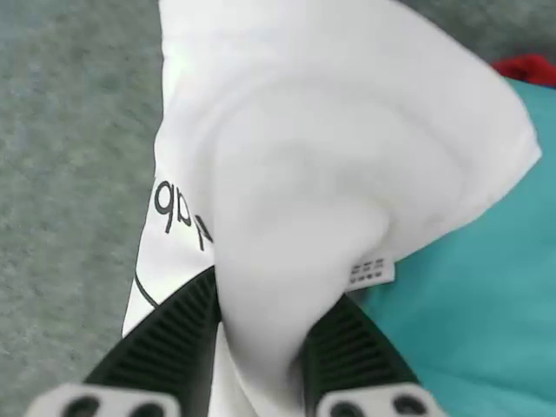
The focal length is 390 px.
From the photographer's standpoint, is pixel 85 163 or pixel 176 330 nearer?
pixel 176 330

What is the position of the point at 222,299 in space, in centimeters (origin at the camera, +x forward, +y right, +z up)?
(11.3, -1.8, -2.6)

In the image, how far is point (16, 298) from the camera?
0.270 m

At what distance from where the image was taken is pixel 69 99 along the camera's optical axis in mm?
245

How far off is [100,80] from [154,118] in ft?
0.132

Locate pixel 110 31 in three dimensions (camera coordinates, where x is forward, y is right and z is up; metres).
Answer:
(0.237, -0.106, 0.107)

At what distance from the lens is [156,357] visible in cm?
8.6

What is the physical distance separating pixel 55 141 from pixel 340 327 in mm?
232

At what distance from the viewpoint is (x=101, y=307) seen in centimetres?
26.5

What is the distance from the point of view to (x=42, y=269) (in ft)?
0.869

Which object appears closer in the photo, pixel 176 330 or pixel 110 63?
pixel 176 330

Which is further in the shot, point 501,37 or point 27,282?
point 27,282

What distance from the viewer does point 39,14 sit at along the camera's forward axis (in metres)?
0.239

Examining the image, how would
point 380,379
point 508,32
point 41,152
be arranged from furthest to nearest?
point 41,152 → point 508,32 → point 380,379

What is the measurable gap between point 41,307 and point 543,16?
0.359m

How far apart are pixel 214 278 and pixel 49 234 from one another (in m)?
0.197

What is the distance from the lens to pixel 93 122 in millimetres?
246

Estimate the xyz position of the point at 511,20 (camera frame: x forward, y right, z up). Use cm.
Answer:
(21.6, 12.4, 10.4)

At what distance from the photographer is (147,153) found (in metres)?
0.246

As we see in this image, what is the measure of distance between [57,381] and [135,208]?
13.9 cm

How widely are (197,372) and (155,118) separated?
191 mm

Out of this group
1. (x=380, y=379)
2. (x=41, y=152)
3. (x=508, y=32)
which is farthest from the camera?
(x=41, y=152)

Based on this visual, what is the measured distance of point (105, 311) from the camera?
26.5cm
